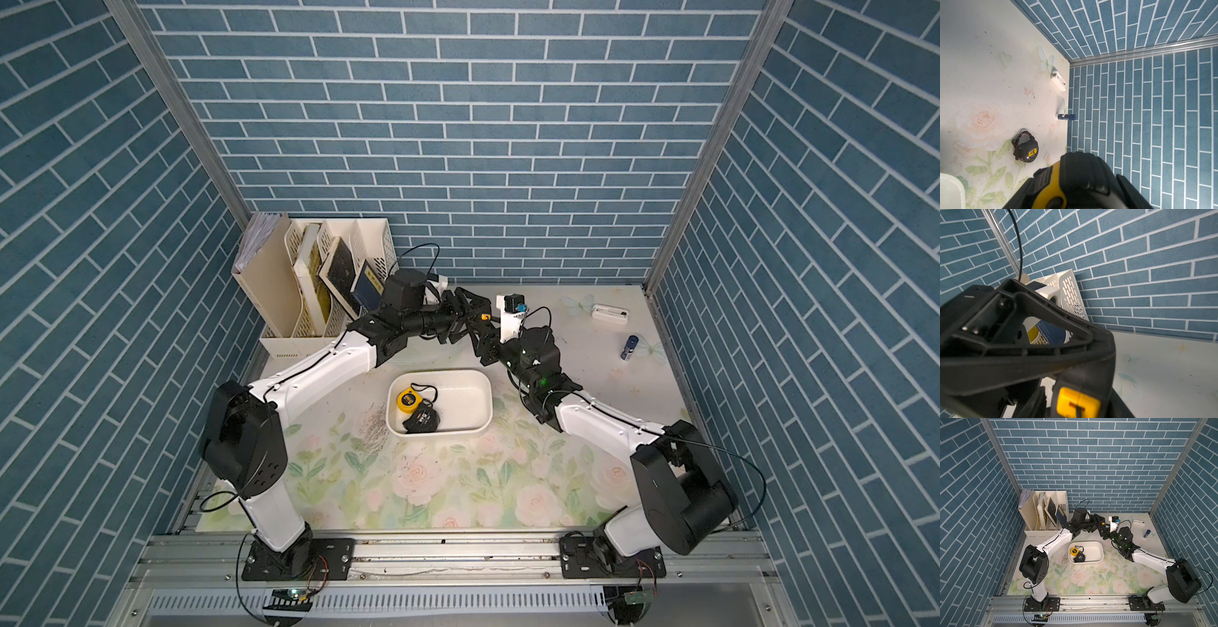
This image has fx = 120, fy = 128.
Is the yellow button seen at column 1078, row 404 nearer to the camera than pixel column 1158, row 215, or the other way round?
the yellow button seen at column 1078, row 404
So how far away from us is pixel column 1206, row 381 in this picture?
30.2cm
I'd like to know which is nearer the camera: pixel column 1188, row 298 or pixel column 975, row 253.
pixel column 1188, row 298
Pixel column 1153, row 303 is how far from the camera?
43.0cm
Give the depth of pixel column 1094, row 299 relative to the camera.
54.5cm
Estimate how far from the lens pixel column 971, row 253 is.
54.1cm
